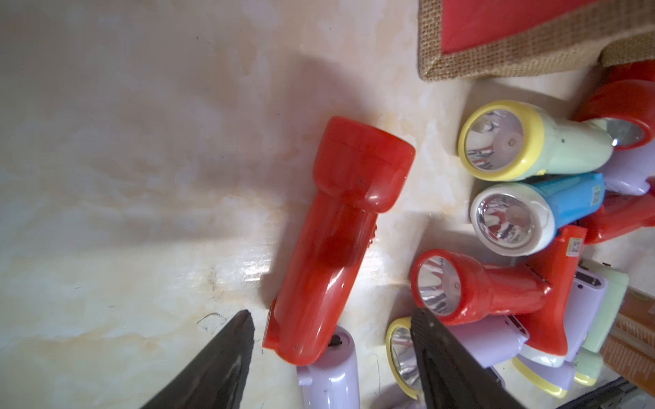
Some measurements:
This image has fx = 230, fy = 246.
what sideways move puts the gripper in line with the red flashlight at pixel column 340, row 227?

It comes to 5 mm right.

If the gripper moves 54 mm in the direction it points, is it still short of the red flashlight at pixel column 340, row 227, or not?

no

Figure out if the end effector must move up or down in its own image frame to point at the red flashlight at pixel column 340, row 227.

The gripper should go up.

